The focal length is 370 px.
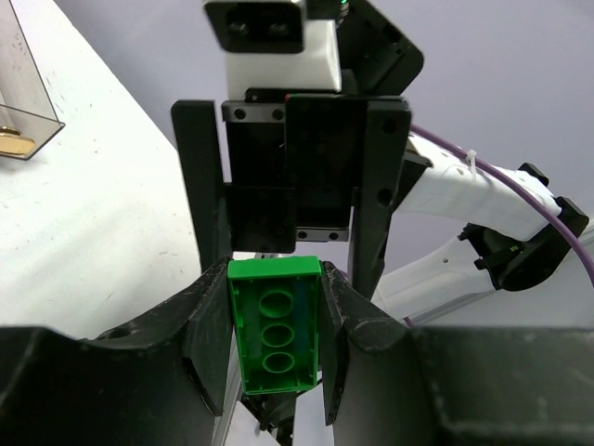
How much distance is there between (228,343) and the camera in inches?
4.78

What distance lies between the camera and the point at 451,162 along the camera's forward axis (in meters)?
0.329

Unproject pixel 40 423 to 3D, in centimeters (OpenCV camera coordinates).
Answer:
(-2.6, 2.0, 3.7)

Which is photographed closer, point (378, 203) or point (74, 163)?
point (378, 203)

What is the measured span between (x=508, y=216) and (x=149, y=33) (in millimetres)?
640

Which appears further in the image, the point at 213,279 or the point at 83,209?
the point at 83,209

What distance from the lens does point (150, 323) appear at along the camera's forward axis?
0.081 meters

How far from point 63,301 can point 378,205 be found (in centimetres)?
31.3

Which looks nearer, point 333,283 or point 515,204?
point 333,283

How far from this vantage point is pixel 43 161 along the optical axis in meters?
0.403

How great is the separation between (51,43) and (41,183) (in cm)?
27.4

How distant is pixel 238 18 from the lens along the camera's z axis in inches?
6.18

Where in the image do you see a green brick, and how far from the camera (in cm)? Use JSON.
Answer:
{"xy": [275, 339], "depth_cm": 14.0}

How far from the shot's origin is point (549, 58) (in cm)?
59.2

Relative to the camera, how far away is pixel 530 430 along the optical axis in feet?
0.092

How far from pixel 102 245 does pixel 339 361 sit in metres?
0.405

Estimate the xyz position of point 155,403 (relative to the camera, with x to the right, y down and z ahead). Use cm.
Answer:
(-2.3, 3.0, 6.1)

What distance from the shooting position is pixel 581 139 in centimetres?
63.9
